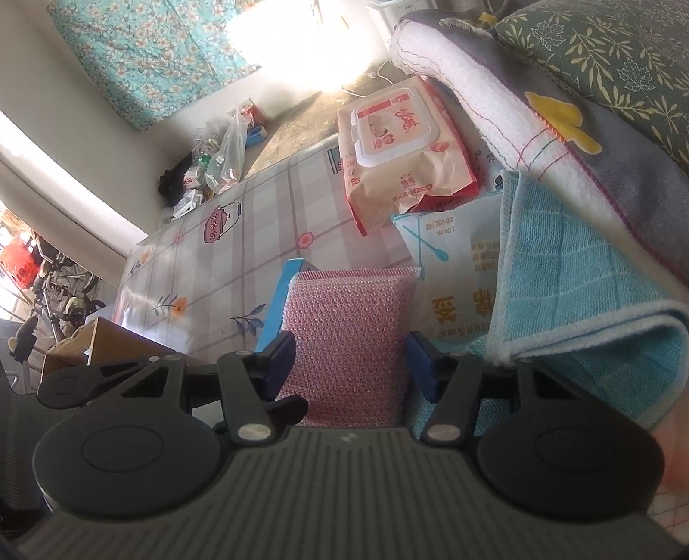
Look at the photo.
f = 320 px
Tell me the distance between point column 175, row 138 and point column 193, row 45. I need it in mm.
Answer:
About 598 mm.
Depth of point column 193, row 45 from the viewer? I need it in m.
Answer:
1.210 m or so.
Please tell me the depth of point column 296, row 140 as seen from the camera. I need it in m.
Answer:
The camera is 1.431 m from point column 296, row 140.
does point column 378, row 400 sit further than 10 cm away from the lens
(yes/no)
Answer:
Yes.
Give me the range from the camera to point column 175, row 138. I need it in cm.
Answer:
Close to 162.7 cm.
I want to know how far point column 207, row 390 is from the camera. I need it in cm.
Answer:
Roughly 8.2 cm.
